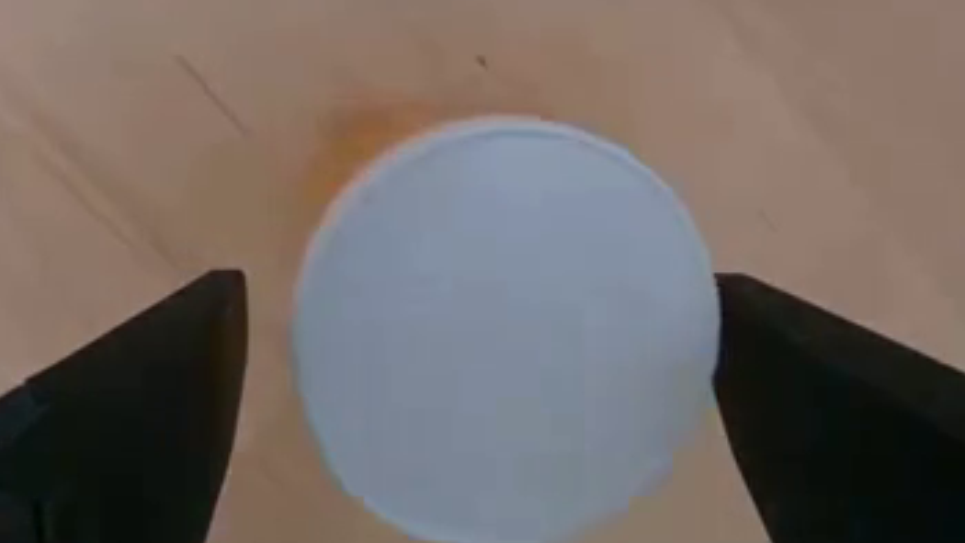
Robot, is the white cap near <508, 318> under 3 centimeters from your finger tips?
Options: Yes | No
Yes
